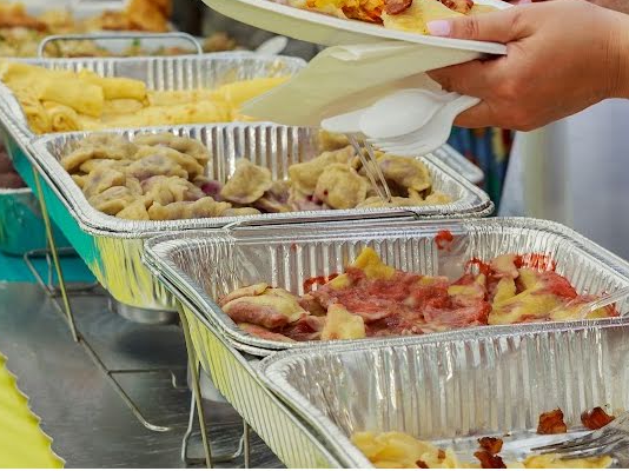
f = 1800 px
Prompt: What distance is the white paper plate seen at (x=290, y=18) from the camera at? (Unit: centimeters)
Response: 103.3 centimeters from the camera.

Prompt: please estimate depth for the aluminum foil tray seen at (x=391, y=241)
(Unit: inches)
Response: Approximately 45.5 inches.

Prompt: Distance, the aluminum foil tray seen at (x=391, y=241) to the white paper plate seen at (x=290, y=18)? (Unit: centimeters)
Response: Roughly 19.1 centimeters.

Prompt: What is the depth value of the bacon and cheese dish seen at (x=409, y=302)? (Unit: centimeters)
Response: Depth: 108.9 centimeters.

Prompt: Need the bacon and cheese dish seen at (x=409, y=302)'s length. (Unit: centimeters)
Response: Best guess, 23.1 centimeters.

